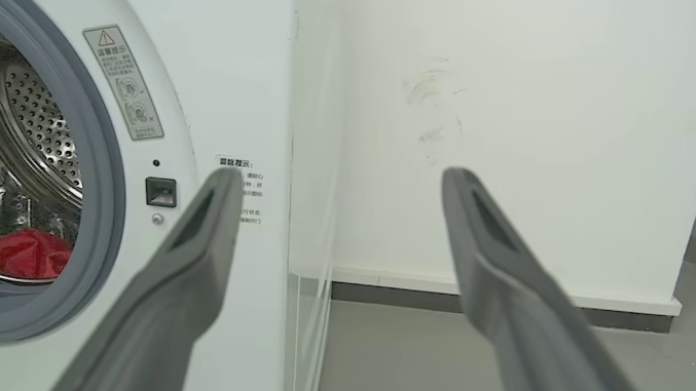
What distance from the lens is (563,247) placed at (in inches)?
40.03

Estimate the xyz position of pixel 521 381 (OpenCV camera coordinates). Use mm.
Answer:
(26, 27, 78)

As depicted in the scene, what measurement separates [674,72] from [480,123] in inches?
13.38

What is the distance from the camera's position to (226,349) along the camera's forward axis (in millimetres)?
402

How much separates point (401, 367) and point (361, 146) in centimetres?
41.1

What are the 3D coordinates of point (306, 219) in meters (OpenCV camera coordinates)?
(-0.037, 0.020, 0.456)

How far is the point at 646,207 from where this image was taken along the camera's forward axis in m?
0.971

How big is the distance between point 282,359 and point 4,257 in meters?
0.397

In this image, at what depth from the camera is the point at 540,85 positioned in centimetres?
90.6

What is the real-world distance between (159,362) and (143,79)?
31.1cm

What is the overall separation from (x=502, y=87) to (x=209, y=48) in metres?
0.711

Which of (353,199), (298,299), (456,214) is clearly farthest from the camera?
(353,199)

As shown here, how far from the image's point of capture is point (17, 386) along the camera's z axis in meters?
0.469

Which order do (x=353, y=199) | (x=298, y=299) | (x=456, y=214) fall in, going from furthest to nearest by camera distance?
1. (x=353, y=199)
2. (x=298, y=299)
3. (x=456, y=214)

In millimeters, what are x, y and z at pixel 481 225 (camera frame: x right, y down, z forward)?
(25, 5, 96)

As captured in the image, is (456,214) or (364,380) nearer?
(456,214)

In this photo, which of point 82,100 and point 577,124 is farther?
point 577,124

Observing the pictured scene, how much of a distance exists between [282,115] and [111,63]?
12.8 centimetres

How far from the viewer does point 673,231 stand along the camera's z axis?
0.984 meters

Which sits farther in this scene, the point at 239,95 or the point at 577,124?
the point at 577,124

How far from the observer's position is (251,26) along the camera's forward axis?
0.305 metres

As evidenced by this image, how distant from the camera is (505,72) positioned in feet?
2.963

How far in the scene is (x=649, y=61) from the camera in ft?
2.861
